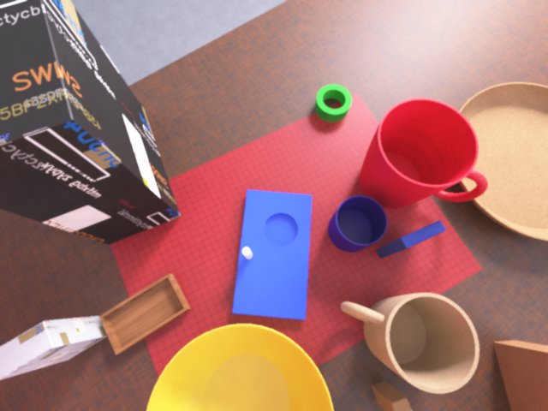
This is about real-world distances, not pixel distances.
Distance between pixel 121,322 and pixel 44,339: 9 cm
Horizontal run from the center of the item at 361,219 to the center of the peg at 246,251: 13 cm
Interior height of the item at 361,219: 5 cm
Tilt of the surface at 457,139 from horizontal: 86 deg
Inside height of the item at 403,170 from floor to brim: 10 cm
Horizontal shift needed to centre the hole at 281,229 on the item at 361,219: 9 cm
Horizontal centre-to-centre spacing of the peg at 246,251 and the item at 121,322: 13 cm
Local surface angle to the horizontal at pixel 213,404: 0 deg
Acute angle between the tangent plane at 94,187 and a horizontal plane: 90 deg
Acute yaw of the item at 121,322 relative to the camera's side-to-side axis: 32 deg
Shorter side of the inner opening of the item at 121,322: 4 cm
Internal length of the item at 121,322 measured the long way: 8 cm
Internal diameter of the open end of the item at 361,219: 5 cm
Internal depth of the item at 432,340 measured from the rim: 8 cm
